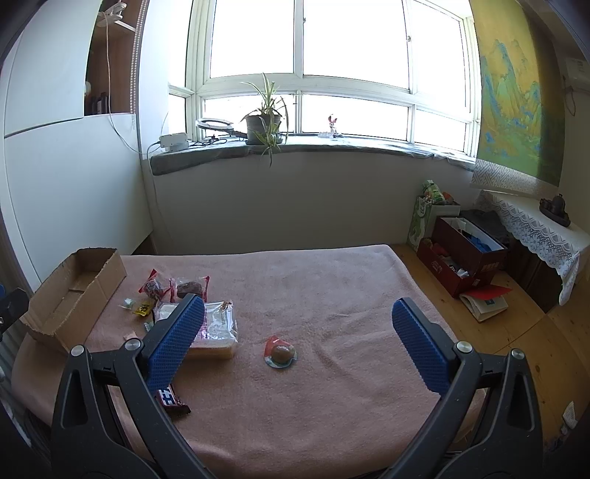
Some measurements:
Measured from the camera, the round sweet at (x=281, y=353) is 10 inches away.
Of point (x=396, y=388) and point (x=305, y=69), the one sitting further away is point (x=305, y=69).
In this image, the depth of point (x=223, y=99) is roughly 52 inches.
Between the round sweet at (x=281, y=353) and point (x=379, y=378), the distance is 5 inches.
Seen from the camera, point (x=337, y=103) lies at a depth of 55 inches.
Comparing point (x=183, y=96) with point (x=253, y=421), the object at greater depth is point (x=183, y=96).
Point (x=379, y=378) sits 9 inches from the camera.
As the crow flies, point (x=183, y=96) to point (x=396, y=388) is 66 inches.
